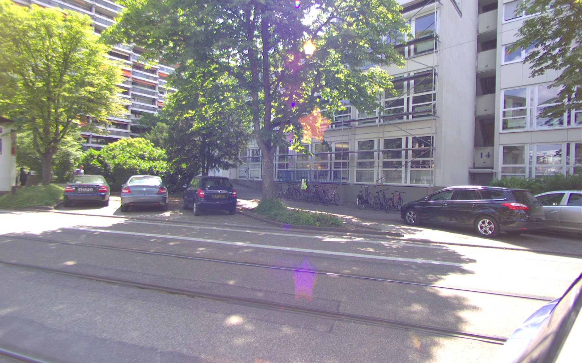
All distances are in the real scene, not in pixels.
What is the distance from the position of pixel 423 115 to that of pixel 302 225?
40.6ft

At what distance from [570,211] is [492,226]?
2.44m

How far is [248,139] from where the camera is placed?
17891 mm

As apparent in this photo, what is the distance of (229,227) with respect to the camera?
9074mm

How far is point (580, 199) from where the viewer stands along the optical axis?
29.8 ft

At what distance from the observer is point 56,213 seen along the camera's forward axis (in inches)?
439

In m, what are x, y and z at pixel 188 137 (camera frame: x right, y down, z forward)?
(-5.34, -2.14, 16.27)

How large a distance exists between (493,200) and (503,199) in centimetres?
27

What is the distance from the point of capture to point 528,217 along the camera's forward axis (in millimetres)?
8282

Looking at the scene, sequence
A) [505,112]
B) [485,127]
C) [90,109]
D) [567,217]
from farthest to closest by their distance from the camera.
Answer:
[485,127] > [505,112] > [90,109] > [567,217]

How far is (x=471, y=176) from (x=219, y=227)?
19.7 m

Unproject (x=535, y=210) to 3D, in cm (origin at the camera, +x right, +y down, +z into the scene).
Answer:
(703, 88, 851)

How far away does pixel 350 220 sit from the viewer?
11.2 m

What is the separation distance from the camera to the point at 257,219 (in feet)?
35.0

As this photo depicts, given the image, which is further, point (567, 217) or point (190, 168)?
point (190, 168)

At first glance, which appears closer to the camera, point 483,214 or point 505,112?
point 483,214

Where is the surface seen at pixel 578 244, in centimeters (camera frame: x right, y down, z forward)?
(762, 169, 787)

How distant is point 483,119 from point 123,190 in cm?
2602

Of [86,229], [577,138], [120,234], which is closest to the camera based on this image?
[120,234]

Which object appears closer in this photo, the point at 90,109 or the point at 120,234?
the point at 120,234

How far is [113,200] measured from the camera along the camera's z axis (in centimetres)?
1658

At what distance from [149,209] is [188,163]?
5.74m

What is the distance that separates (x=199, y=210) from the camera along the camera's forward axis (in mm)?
11307
